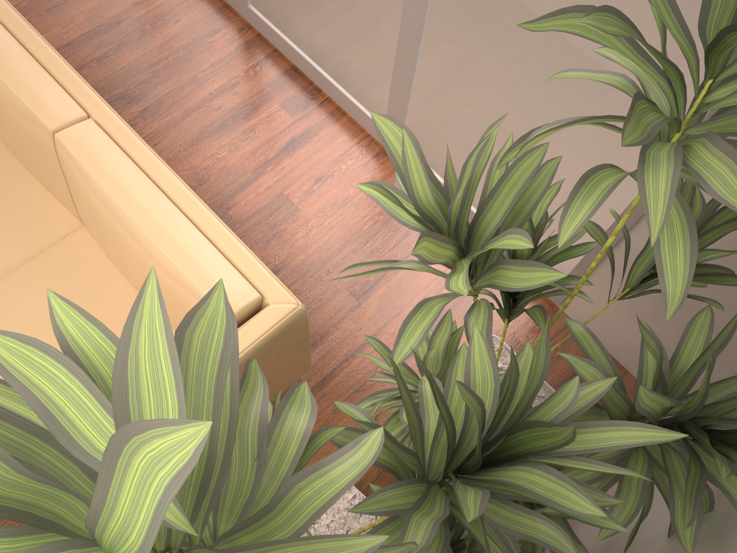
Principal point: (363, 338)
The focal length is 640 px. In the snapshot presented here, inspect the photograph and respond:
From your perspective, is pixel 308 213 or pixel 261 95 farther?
pixel 261 95

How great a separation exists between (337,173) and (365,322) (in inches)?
28.5

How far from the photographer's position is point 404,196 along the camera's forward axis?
1337 mm

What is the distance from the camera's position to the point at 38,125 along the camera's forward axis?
1896mm

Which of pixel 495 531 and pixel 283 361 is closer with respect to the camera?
pixel 495 531

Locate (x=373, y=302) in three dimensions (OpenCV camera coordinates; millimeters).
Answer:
(39, -151, 2661)

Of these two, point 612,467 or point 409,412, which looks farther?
point 409,412

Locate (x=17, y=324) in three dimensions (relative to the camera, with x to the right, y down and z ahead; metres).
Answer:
(-1.14, -0.05, 2.09)

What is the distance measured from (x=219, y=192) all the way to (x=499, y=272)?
1.80 meters

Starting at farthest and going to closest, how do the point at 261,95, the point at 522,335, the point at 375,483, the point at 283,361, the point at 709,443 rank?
the point at 261,95, the point at 522,335, the point at 375,483, the point at 283,361, the point at 709,443

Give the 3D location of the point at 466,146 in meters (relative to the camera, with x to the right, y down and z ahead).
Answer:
(0.40, -0.74, 2.45)

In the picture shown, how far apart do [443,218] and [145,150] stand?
109 centimetres

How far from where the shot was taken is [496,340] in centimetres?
233

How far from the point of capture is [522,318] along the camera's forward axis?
268cm

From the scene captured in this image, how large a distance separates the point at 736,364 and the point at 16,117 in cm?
245

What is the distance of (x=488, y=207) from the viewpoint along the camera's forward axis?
1.29 metres

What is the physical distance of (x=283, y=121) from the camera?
2933 millimetres

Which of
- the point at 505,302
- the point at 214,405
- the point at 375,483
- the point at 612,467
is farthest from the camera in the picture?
the point at 375,483

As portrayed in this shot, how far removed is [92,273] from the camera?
218 centimetres

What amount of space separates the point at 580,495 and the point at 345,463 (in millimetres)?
417

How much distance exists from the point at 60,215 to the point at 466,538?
176cm

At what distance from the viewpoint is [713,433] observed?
122 centimetres

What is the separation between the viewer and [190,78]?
298cm
